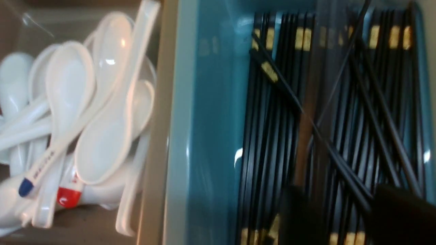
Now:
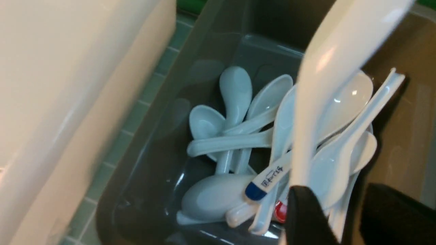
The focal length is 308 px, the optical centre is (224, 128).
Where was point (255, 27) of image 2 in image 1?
[31, 0]
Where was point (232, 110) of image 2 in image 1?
[6, 106]
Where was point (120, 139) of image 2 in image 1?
out of view
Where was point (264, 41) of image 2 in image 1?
[50, 10]
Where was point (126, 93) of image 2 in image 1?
out of view
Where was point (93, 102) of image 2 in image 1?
out of view
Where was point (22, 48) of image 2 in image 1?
out of view
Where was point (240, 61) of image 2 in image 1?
[29, 43]
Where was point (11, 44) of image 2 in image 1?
out of view
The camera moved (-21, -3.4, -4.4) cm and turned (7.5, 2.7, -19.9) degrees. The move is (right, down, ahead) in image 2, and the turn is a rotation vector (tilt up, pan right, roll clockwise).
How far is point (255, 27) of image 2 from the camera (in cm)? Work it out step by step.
In image 1: (31, 0)
Lens distortion: small
Without the rotation = (31, 0) rotated by (-7.5, -2.7, 19.9) degrees = (70, -16)
Shift in x = 70 - 255 = -185 px
Pixels from centre = 70 - 224 = -154 px
Depth = (focal length * move right - pixels from centre * move ahead) / shift = (308 * (-21) - (-154) * (-4.4)) / (-185) = (-6468 - 677.6) / (-185) = -7145.6 / (-185) = 38.6 cm
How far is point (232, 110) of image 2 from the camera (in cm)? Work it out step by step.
In image 1: (6, 106)
Lens distortion: small
Without the rotation = (6, 106) rotated by (-7.5, -2.7, 19.9) degrees = (2, 69)
Shift in x = 2 - 232 = -230 px
Pixels from centre = 2 - 224 = -222 px
Depth = (focal length * move right - pixels from centre * move ahead) / shift = (308 * (-21) - (-222) * (-4.4)) / (-230) = (-6468 - 976.8) / (-230) = -7444.8 / (-230) = 32.4 cm
